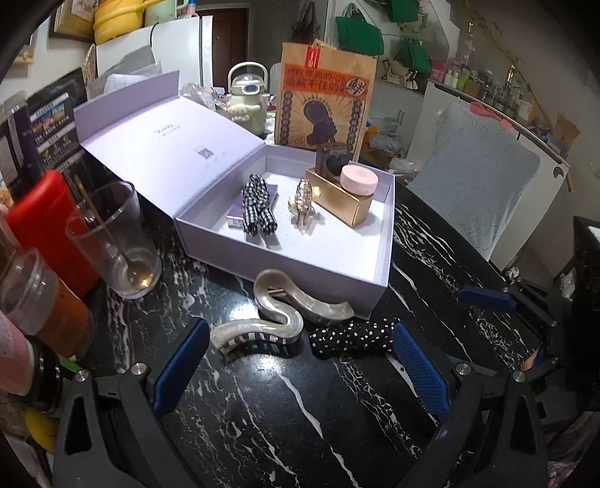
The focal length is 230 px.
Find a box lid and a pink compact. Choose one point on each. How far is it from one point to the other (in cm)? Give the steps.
Box lid: pixel (163, 143), depth ≈ 25.3 cm
Pink compact: pixel (357, 180), depth ≈ 26.8 cm
Difference in the image plane ≈ 26.8 cm
Depth difference = 26.8 - 25.3 = 1.5 cm
Total distance = √(difference in the image plane² + depth difference²) = √(26.8² + 1.5²) = 26.8 cm
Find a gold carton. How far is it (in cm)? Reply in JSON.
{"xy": [348, 207], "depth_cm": 29.4}
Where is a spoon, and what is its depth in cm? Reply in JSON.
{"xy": [140, 275], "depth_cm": 20.0}
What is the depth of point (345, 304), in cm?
20.1
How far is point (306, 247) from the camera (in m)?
0.279
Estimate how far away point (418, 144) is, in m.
1.471
